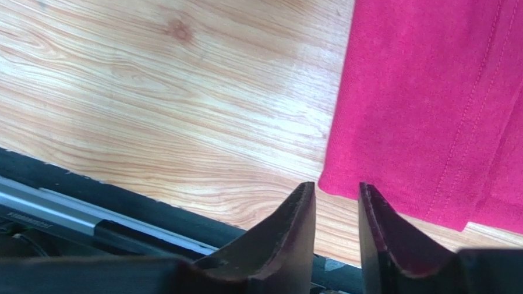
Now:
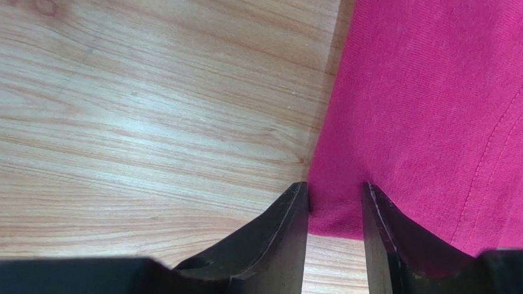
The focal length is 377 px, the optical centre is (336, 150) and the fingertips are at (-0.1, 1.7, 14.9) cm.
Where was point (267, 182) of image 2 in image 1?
[301, 150]
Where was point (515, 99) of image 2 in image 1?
[472, 95]
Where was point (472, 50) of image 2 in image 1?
[432, 56]
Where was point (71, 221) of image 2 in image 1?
[184, 166]
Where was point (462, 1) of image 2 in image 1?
[419, 21]
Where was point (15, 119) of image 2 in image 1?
[161, 99]
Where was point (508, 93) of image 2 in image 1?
[465, 89]
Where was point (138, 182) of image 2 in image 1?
[222, 144]
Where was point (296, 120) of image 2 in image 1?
[320, 106]
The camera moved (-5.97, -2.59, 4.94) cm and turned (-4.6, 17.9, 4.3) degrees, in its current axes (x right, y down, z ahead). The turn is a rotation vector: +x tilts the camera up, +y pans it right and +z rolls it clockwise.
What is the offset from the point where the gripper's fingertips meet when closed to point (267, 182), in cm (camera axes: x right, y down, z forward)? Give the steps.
Match in image 1: (301, 150)
Lens distortion: small
With the camera's turn undone = (301, 150) rotated by (4.6, -17.9, -4.3) degrees = (173, 126)
Shift in x = 173 − 267 = -94 px
Pixels from centre = 173 − 336 = -163 px
Depth = (focal length × move right − pixels from centre × move ahead) ÷ shift = (377 × (-5.97) − (-163) × 4.94) ÷ (-94) = (-2250.69 − (-805.22)) ÷ (-94) = -1445.47 ÷ (-94) = 15.4 cm
Right of the camera = (x − centre x) × depth ÷ focal length = (267 − 336) × 15.4 ÷ 377 = -2.8 cm
Down from the camera = (y − centre y) × depth ÷ focal length = (182 − 150) × 15.4 ÷ 377 = 1.3 cm
Offset = (right, down, depth) − fingertips = (-2.8, 1.3, 15.4) − (-0.1, 1.7, 14.9) = (-2.7, -0.4, 0.5) cm
Between the fingers? maybe
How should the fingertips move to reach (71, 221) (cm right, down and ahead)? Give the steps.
Match in image 1: (184, 166)
Lens distortion: small
With the camera's turn undone = (184, 166) rotated by (4.6, -17.9, -4.3) degrees = (23, 154)
Shift in y = 154 − 221 = -67 px
Pixels from centre = 154 − 150 = 4 px
Depth = (focal length × move down − pixels from centre × move ahead) ÷ shift = (377 × (-2.59) − 4 × 4.94) ÷ (-67) = (-976.43 − 19.76) ÷ (-67) = -996.19 ÷ (-67) = 14.9 cm
Right of the camera ≈ -10.6 cm
Down from the camera ≈ 2.9 cm
Offset = (right, down, depth) − fingertips = (-10.6, 2.9, 14.9) − (-0.1, 1.7, 14.9) = (-10.5, 1.2, 0.0) cm
Between the fingers? no
